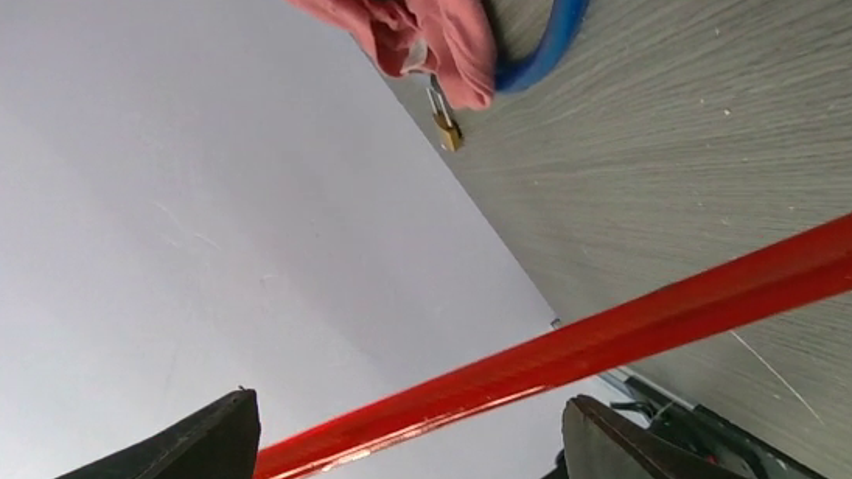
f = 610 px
forward reach from the jaw tips to the pink cloth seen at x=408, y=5 (m) = 0.322
lateral move to align with the pink cloth (m; use signs: + is right) = -0.005
